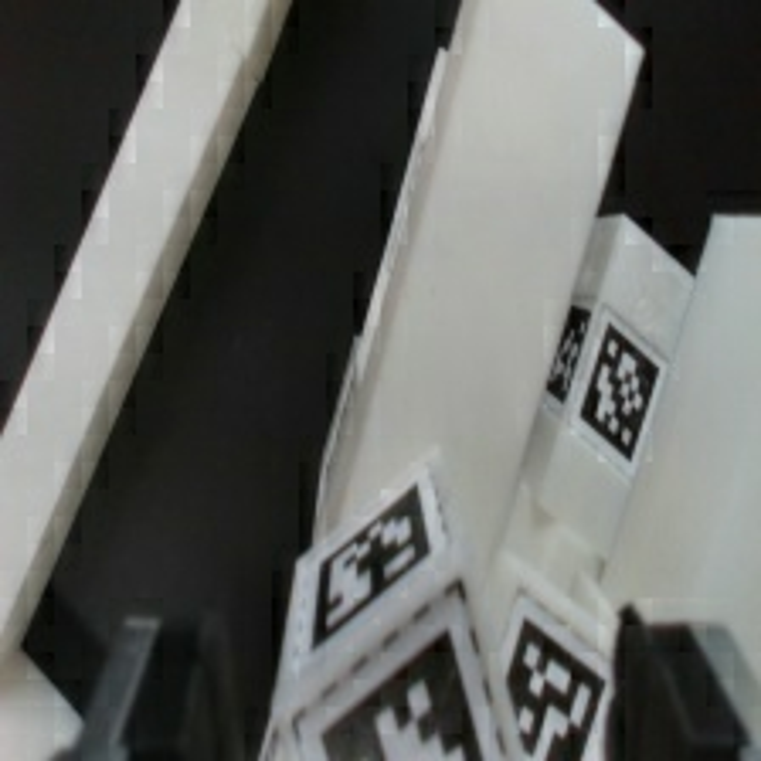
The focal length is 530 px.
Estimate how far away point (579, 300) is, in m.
0.204
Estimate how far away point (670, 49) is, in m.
0.204
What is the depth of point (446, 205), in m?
0.103
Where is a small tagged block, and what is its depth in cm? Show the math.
Location: (422, 694)
Edges: (309, 710), (481, 671)
Span in pixels = √((481 − 309)² + (710 − 671)²) = 176 px
True span ≈ 2.5 cm
Depth = focal length × true span / span in pixels = 530 × 2.5 / 176 = 7.5 cm
